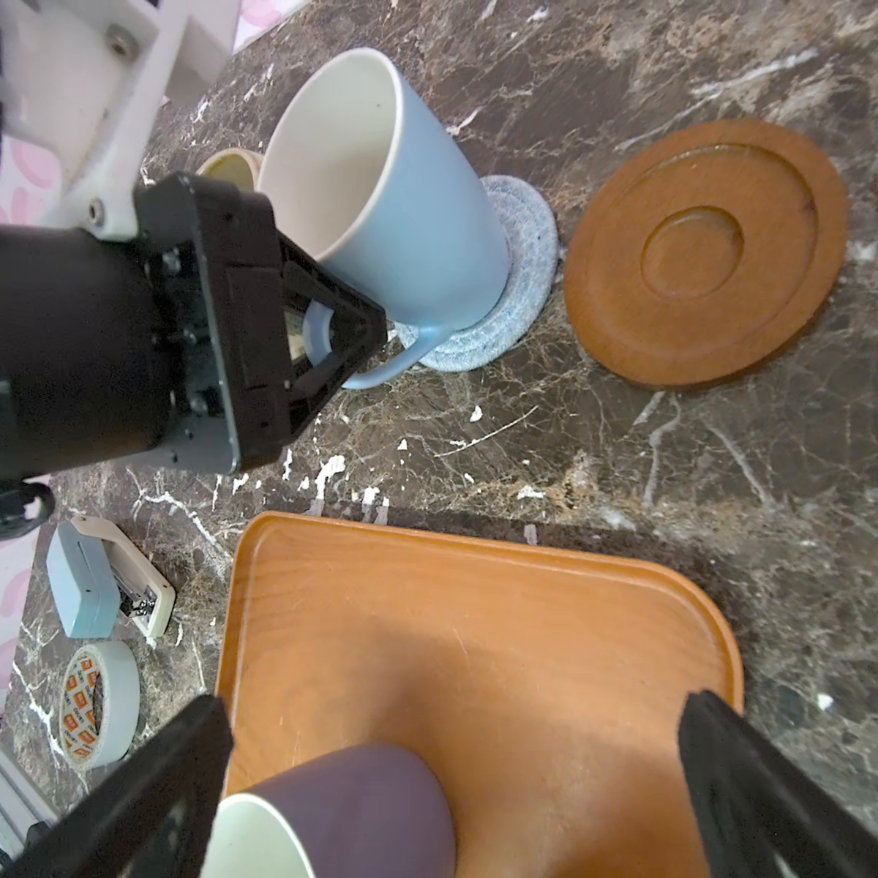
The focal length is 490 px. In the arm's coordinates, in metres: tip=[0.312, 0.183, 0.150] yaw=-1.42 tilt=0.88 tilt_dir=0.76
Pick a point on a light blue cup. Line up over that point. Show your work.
Light blue cup: at (359, 129)
Going straight down, the gripper lands at: (633, 631)
Offset right in the image ≈ -0.078 m
Offset up in the image ≈ 0.202 m
Image right, in the arm's axes = (cos(yaw), sin(yaw)) = (cos(-1.42), sin(-1.42)) = (0.150, -0.989)
Image up, in the arm's axes = (-sin(yaw), cos(yaw)) = (0.989, 0.150)
Move = offset right × image right + offset up × image up = -0.078 × (0.150, -0.989) + 0.202 × (0.989, 0.150) = (0.188, 0.107) m
Target = tip + move = (0.312, 0.183) + (0.188, 0.107) = (0.500, 0.290) m
Length of the move = √(0.188² + 0.107²) = 0.216 m
Lined up before moving (within 0.02 m)? 0.216 ≥ 0.02, so no
